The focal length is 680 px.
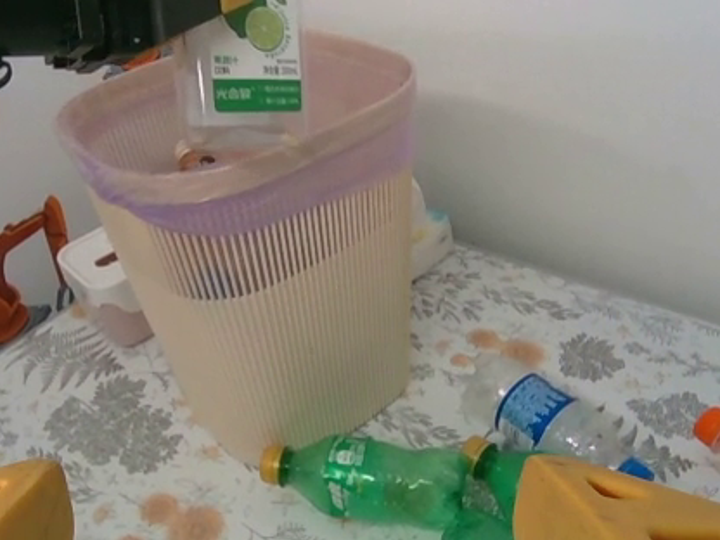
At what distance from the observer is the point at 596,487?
0.086 metres

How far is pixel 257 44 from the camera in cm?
35.3

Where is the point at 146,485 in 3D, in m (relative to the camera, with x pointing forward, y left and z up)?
(0.588, 0.188, -0.189)

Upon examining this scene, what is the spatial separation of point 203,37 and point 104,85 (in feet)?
0.838

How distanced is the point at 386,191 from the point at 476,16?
314 mm

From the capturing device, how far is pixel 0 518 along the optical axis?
0.234ft

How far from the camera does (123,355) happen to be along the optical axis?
73.1cm

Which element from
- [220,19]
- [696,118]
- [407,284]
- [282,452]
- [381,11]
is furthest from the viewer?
[381,11]

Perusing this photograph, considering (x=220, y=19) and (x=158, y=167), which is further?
(x=158, y=167)

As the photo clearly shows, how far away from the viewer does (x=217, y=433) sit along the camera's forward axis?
588 millimetres

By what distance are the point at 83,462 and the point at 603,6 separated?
2.089 feet

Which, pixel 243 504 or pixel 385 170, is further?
pixel 243 504

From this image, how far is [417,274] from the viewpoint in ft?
2.574

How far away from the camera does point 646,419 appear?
60.1 cm

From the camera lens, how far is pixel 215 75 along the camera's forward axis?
0.350m

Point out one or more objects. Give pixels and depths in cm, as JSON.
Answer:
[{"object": "small white box", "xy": [97, 279], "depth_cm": 71.0}, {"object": "green bottles", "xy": [390, 480], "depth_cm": 51.2}]

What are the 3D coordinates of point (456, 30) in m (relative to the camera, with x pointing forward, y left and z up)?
(0.743, -0.103, 0.260)

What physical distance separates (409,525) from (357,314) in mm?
162
